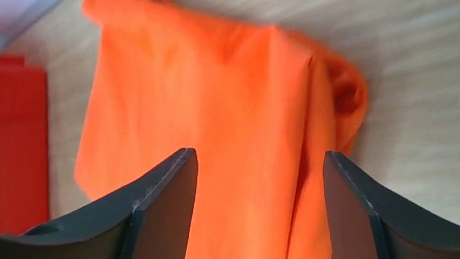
Along the gripper's axis, how far is the orange cloth near (258, 97) ahead of the jaws, in m? Answer: ~0.062 m
pointing line of jaws within 0.02 m of the orange cloth near (258, 97) Answer: no
